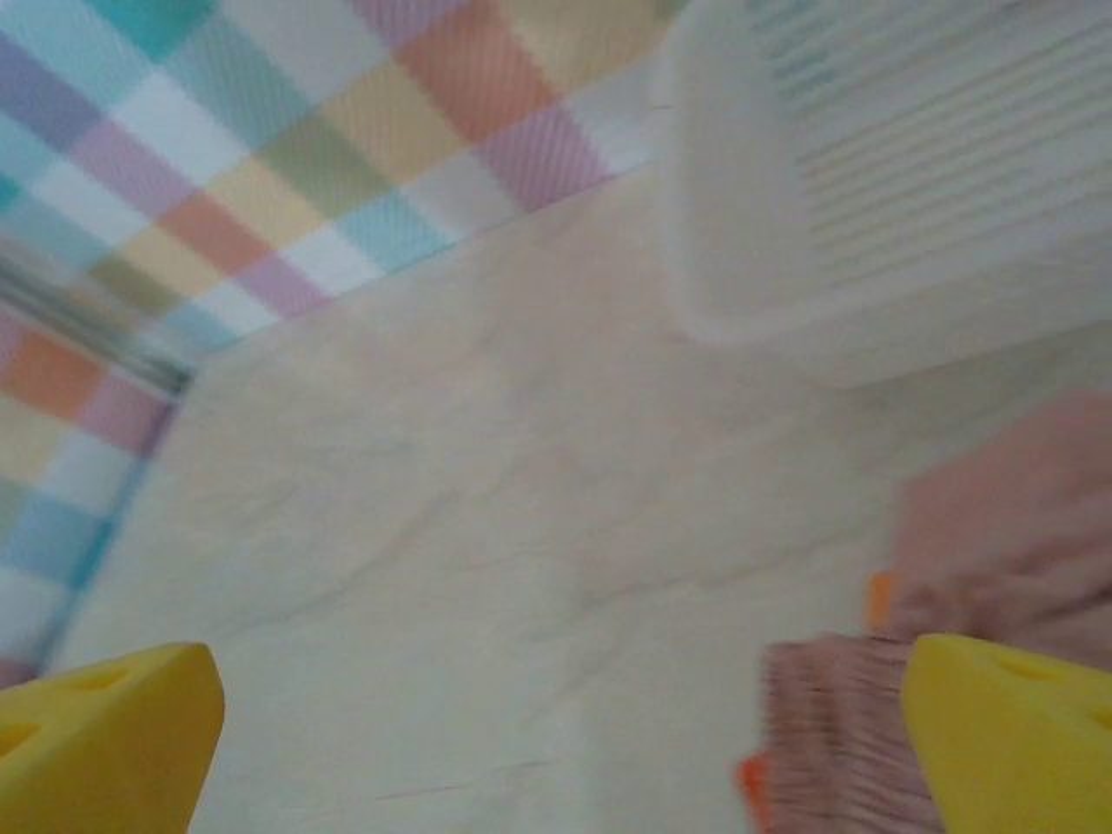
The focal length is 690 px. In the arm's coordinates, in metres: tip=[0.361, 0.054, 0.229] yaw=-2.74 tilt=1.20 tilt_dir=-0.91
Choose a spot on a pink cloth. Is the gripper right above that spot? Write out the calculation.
Pink cloth: pixel (1005, 529)
Where the gripper would land: below the picture
Error right in the picture ≈ 0.065 m
Error up in the picture ≈ 0.067 m
Picture right, in the arm's axes = (cos(yaw), sin(yaw)) = (cos(-2.74), sin(-2.74)) = (-0.920, -0.391)
Picture up, in the arm's axes = (-sin(yaw), cos(yaw)) = (0.391, -0.920)
Move = error right * picture right + error up * picture up = 0.065 * (-0.920, -0.391) + 0.067 * (0.391, -0.920) = (-0.034, -0.087) m
Target = tip + move = (0.361, 0.054) + (-0.034, -0.087) = (0.327, -0.033) m
Distance to move = sqrt((-0.034)^2 + (-0.087)^2) = 0.093 m
Lined up (within 0.02 m)? 0.093 >= 0.02, so no
